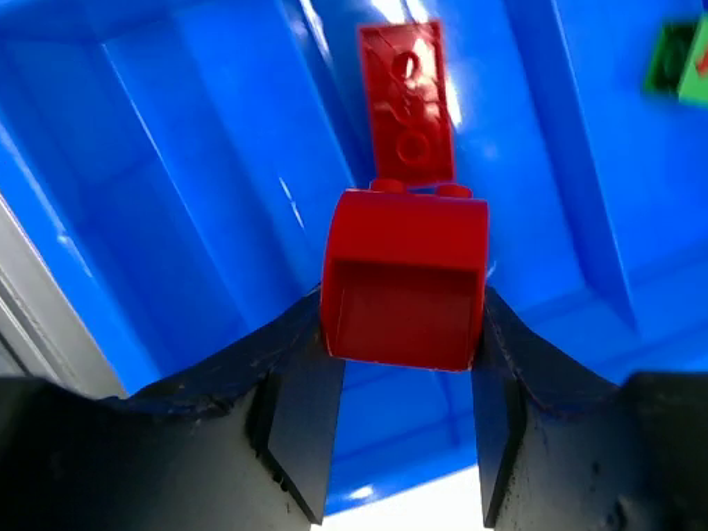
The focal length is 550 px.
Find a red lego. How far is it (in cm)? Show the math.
Location: (403, 60)
Endpoints: (368, 109), (445, 100)
Apparent size = sqrt((445 - 368)^2 + (109 - 100)^2) = 78 px
Real size ≈ 3.0 cm
Depth = focal length * real size / apparent size = 550 * 3.0 / 78 = 21.2 cm
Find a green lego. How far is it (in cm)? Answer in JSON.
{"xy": [698, 54], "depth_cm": 20.8}
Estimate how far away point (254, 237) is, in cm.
24.5
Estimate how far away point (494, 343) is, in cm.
9.8
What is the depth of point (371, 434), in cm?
21.6
